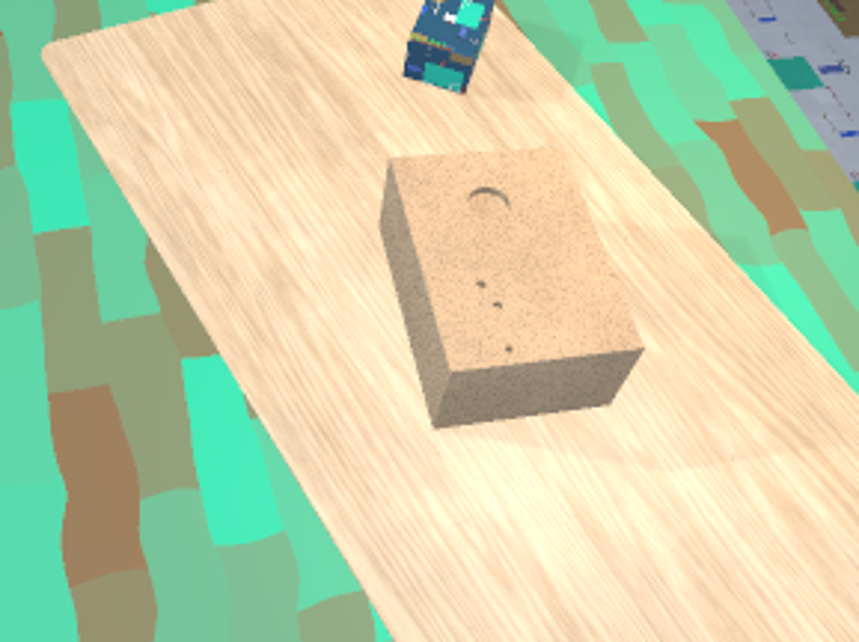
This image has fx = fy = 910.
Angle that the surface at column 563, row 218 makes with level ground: 0 degrees
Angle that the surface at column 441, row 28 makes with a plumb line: 90 degrees
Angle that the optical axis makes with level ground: 53 degrees
